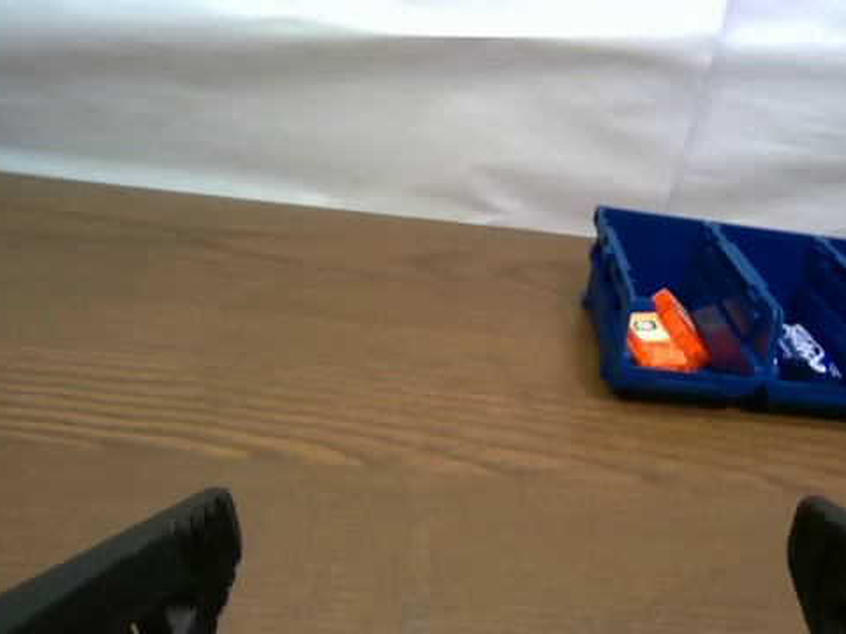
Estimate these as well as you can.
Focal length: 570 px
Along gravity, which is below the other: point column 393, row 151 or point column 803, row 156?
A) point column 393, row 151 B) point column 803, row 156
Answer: A
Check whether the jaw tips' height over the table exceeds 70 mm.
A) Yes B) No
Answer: A
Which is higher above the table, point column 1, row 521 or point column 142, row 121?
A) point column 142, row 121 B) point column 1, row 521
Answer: A
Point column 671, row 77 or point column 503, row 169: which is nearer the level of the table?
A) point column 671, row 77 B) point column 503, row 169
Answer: B
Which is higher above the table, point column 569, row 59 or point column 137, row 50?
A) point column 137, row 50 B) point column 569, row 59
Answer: B
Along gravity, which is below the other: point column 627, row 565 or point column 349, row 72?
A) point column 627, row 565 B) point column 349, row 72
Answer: A
